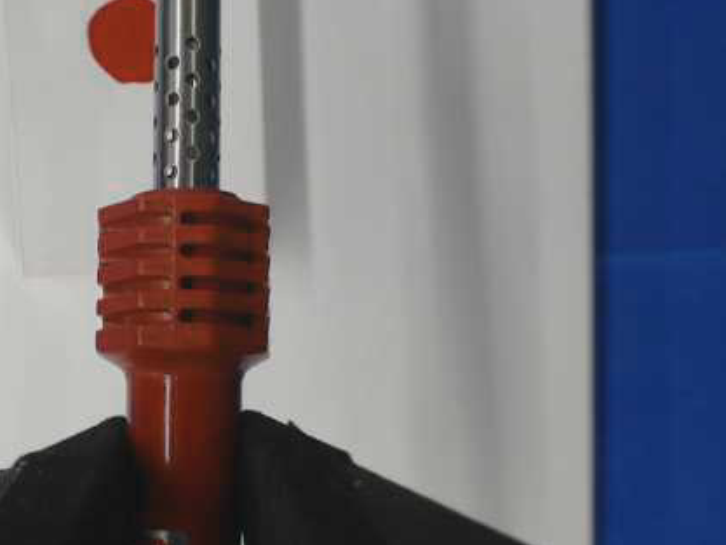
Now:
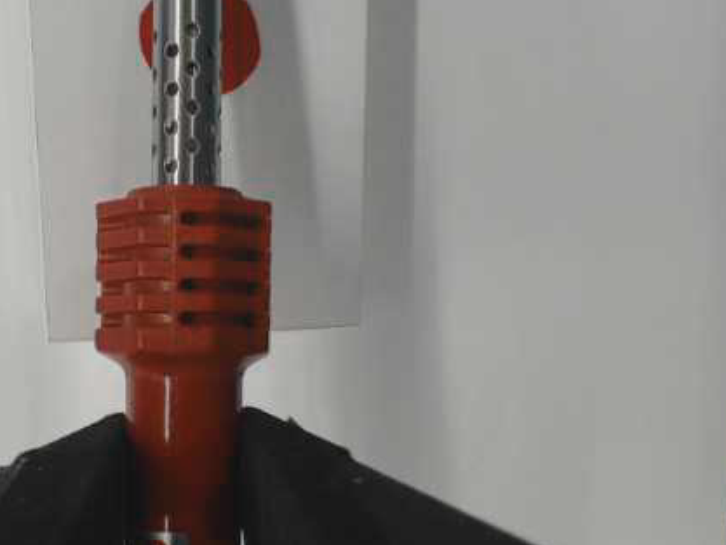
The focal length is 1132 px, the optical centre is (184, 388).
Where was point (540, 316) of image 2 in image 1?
[426, 264]
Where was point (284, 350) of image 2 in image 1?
hidden
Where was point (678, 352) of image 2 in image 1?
[540, 293]
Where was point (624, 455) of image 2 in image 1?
[502, 380]
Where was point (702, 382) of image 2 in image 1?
[562, 318]
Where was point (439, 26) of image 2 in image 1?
[332, 34]
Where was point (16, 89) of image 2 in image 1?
[0, 87]
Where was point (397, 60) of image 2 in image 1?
[300, 60]
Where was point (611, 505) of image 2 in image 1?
[495, 423]
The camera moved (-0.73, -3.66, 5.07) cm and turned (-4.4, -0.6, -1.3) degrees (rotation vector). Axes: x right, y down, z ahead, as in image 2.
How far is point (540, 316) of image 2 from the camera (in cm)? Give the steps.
Match in image 1: (426, 264)
Lens distortion: small
Without the rotation = (426, 264) rotated by (4.4, 0.6, 1.3) degrees = (445, 180)
Shift in y = 180 - 316 = -136 px
Pixels from centre = 180 - 388 = -208 px
Depth = (focal length · move down - pixels from centre · move ahead) / shift = (1132 · (-3.66) - (-208) · 5.07) / (-136) = (-4143.12 - (-1054.56)) / (-136) = -3088.56 / (-136) = 22.7 cm
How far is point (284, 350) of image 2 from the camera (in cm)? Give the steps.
Match in image 1: hidden, so can't triangulate
Estimated depth ≈ 22.7 cm
